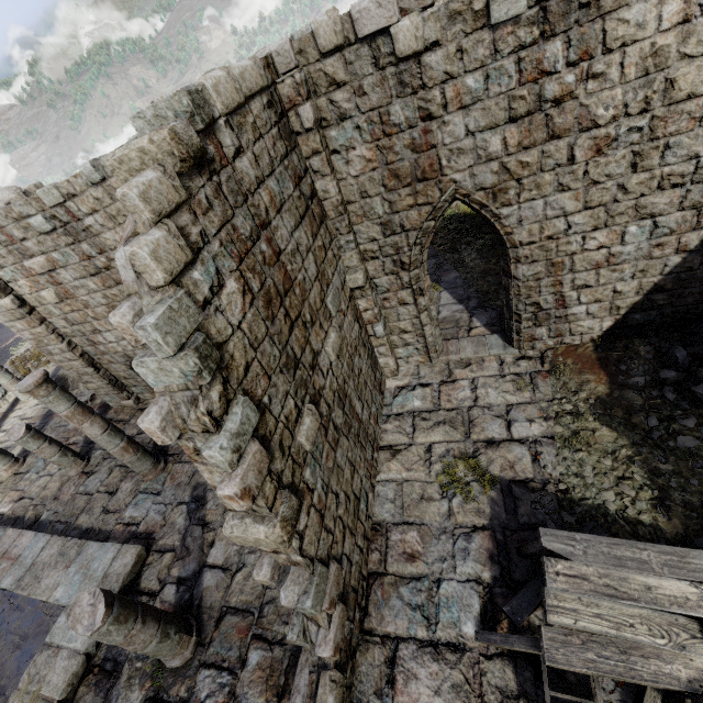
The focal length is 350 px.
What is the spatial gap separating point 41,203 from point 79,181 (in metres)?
1.40

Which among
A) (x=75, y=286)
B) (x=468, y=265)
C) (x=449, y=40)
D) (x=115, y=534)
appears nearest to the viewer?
(x=449, y=40)

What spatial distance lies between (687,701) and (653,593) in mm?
1033

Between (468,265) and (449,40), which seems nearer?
(449,40)

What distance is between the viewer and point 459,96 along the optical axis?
5199mm

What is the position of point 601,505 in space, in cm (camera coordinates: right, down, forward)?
(402, 249, 566)

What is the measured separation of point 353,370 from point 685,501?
5625 millimetres

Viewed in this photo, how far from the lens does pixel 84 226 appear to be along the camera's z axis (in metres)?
8.12

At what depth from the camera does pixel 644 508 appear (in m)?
5.39

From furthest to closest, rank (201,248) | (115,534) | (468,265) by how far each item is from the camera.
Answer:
(468,265) > (115,534) > (201,248)

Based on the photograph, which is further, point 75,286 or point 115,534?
point 75,286

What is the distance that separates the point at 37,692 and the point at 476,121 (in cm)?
1226

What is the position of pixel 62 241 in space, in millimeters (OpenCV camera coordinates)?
(-6999, -2670, 8500)

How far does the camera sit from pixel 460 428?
7523mm

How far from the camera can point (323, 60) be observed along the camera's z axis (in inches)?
207

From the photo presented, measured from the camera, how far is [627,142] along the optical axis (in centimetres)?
520

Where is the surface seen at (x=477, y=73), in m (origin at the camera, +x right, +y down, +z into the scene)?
(1.78, -3.95, 4.98)

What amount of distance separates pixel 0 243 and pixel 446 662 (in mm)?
12982

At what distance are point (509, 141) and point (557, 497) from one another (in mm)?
5869

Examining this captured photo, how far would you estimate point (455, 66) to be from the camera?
4973 mm

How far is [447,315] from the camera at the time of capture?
1028 cm

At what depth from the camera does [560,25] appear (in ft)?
14.9

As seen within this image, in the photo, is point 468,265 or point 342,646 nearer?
point 342,646
